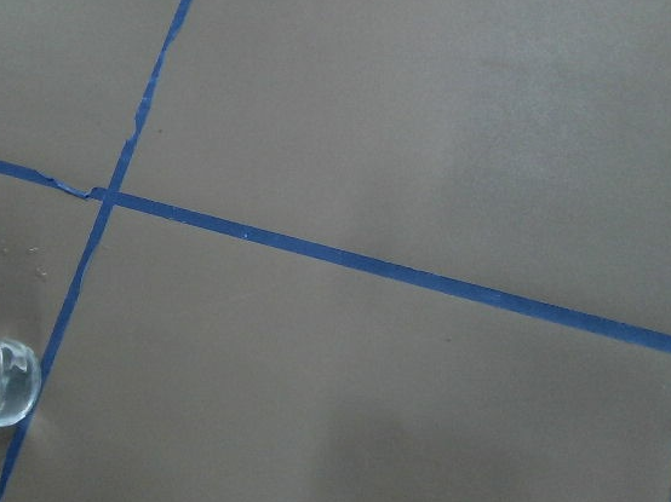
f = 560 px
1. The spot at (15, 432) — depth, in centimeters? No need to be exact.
Around 39 centimeters.
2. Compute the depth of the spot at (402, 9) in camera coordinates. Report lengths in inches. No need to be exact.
Around 16 inches.
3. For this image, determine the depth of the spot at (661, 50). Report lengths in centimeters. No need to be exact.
Around 35 centimeters.
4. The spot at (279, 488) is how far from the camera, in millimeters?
Around 346 millimeters.
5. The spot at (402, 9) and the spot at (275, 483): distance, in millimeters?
Around 330 millimeters.
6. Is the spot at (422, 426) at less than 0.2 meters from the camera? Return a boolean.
False
